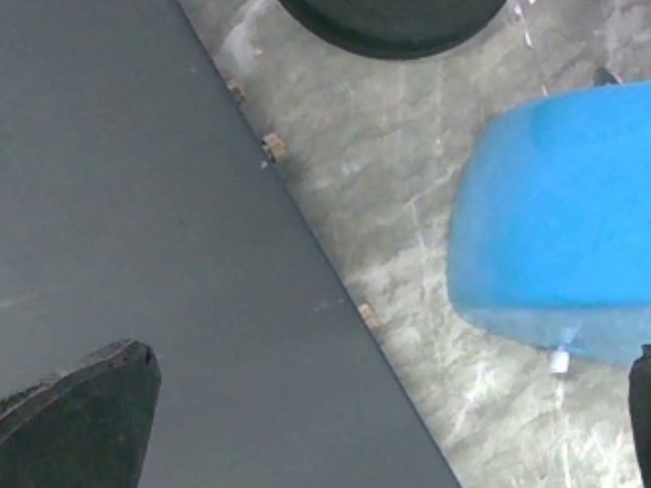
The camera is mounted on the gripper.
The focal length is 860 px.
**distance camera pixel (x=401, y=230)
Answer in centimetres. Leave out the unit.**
33.1

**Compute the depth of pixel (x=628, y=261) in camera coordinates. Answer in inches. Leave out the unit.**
8.7

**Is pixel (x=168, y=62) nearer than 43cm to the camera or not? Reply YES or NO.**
YES

